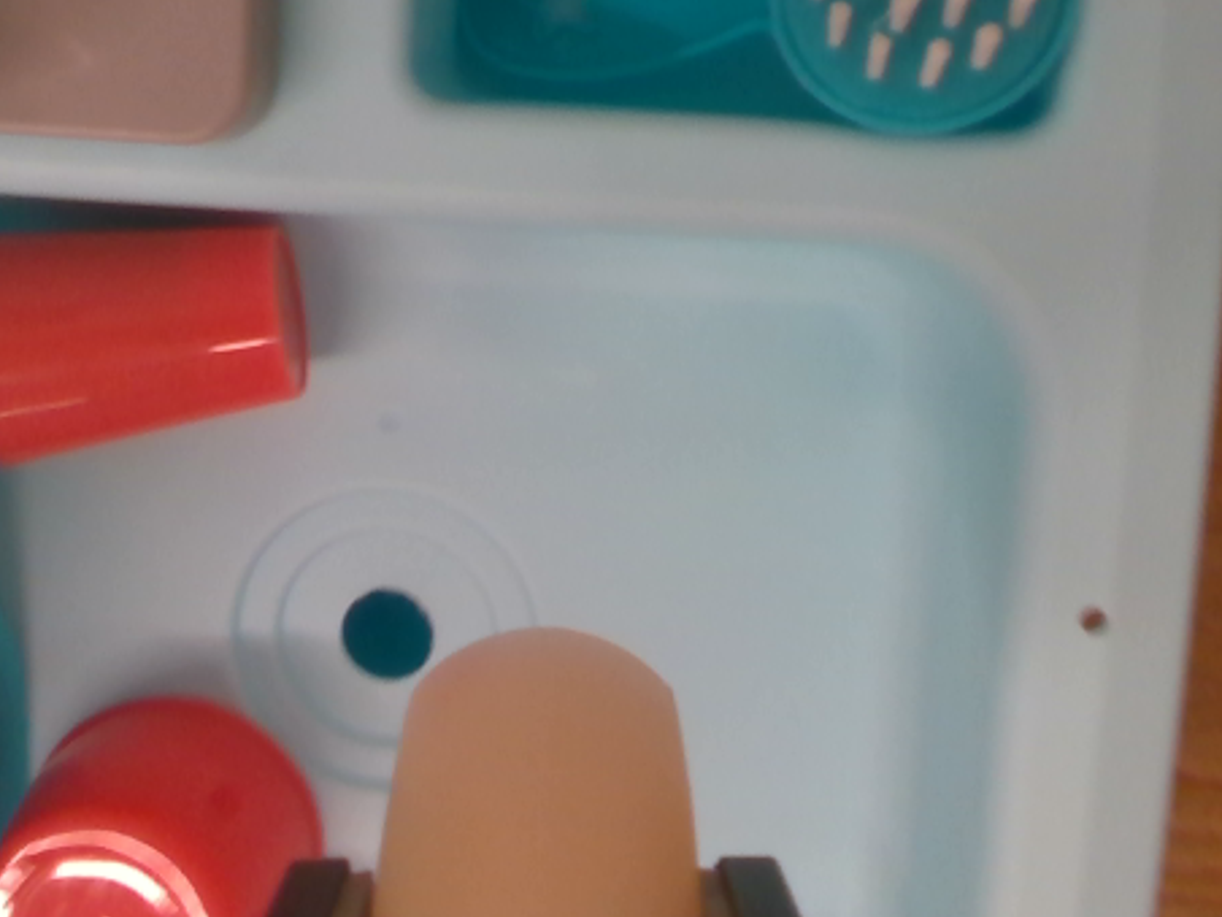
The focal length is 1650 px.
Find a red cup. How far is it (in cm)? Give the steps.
Pixel: (163, 823)
Opposite edges: (4, 842), (320, 842)
Size in pixels = 320 - 4 = 316 px
Real size ≈ 5.9 cm
Distance from the camera = focal length × real size / size in pixels = 1650 × 5.9 / 316 = 30.8 cm
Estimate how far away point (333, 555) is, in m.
0.313
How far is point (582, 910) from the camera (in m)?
0.135
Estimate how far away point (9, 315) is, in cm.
27.2
